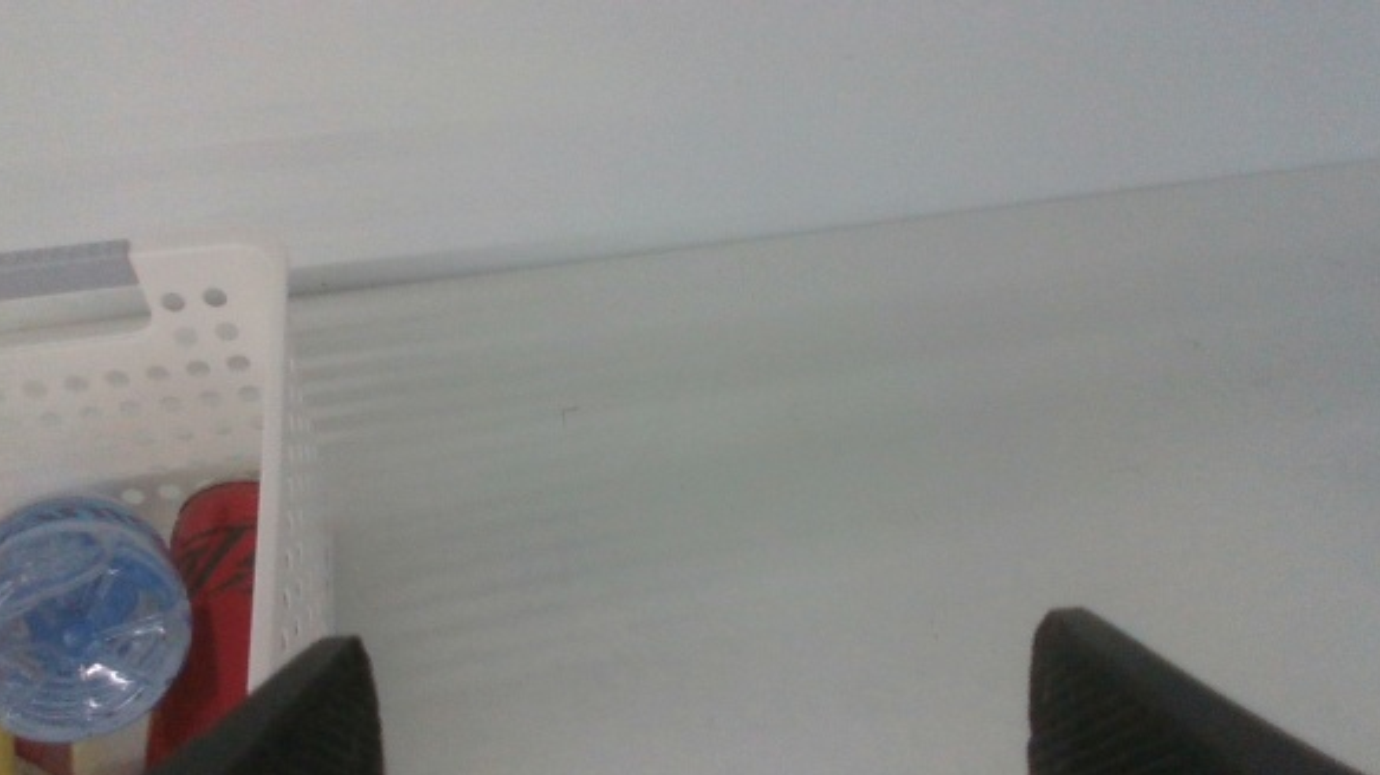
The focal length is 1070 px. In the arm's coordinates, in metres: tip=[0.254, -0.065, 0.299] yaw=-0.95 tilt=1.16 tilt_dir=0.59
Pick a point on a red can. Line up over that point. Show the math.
Red can: pixel (216, 563)
Going straight down, the gripper lands: below the picture
Offset right in the picture ≈ -0.160 m
Offset up in the picture ≈ 0.180 m
Picture right, in the arm's axes = (cos(yaw), sin(yaw)) = (cos(-0.95), sin(-0.95)) = (0.582, -0.813)
Picture up, in the arm's axes = (-sin(yaw), cos(yaw)) = (0.813, 0.582)
Move = offset right × picture right + offset up × picture up = -0.160 × (0.582, -0.813) + 0.180 × (0.813, 0.582) = (0.053, 0.235) m
Target = tip + move = (0.254, -0.065) + (0.053, 0.235) = (0.307, 0.170) m
Distance to move = √(0.053² + 0.235²) = 0.241 m
Lined up before moving (within 0.02 m)? 0.241 ≥ 0.02, so no
